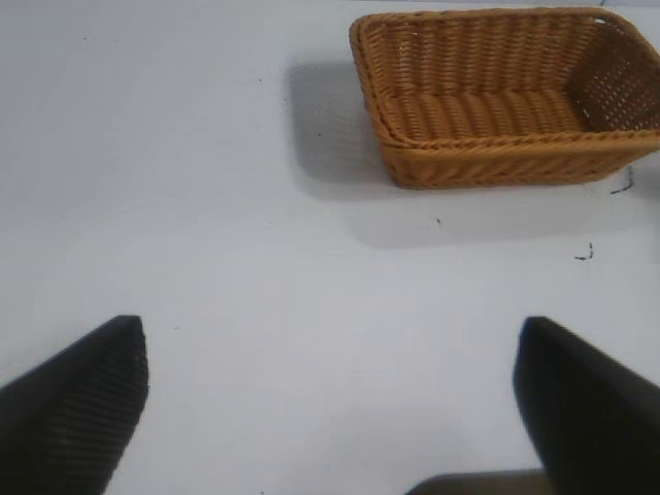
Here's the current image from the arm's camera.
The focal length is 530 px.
> What's the depth of the basket located at (495, 165) in this frame? Tell me briefly.
400 mm, roughly.
> does the spot at (285, 378) sit closer to the lens than the spot at (118, 425) does
nope
> What margin of depth does the spot at (50, 154) have over the spot at (85, 364)? Tell me briefly.
Roughly 335 mm.
